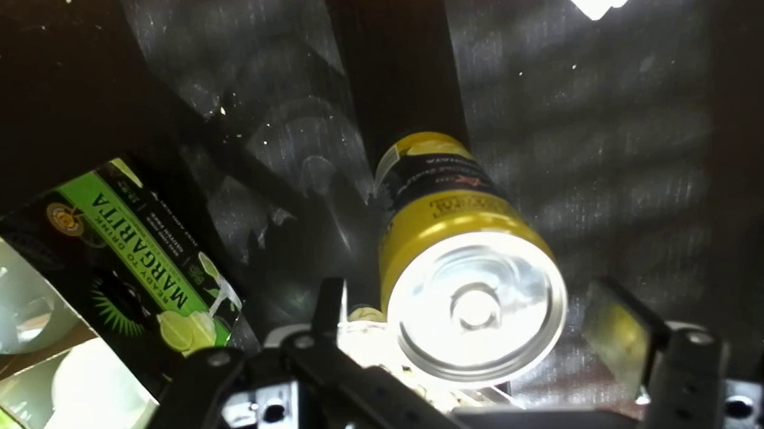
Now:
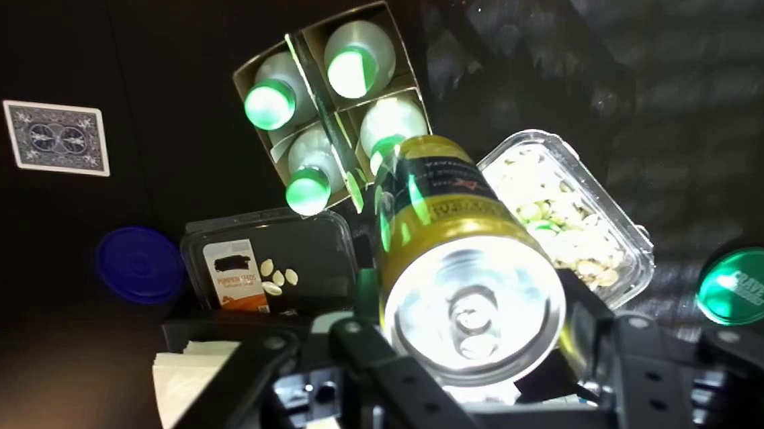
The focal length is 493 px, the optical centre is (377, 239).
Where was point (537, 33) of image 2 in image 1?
[357, 161]
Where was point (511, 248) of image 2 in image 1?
moved
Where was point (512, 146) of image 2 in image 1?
hidden
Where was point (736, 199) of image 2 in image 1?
hidden
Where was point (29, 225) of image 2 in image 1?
out of view
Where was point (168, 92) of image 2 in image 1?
out of view
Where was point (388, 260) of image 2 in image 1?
moved
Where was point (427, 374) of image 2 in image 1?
on the gripper
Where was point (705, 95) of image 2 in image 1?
[618, 208]
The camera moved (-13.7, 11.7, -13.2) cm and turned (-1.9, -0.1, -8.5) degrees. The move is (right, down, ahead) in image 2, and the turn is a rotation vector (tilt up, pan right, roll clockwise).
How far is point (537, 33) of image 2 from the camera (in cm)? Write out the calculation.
Match in image 1: (357, 161)
Lens distortion: small
With the camera's turn undone = (357, 161) rotated by (1.9, 0.1, 8.5) degrees = (371, 142)
Shift in x = 371 − 537 = -166 px
Pixels from centre = 371 − 377 = -6 px
Depth = (focal length × move right − pixels from centre × move ahead) / shift = (493 × (-13.7) − (-6) × (-13.2)) / (-166) = (-6754.1 − 79.2) / (-166) = -6833.3 / (-166) = 41.2 cm
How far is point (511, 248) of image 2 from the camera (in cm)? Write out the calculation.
Match in image 1: it moved, so can't triangulate
Depth by eye ≈ 14.2 cm
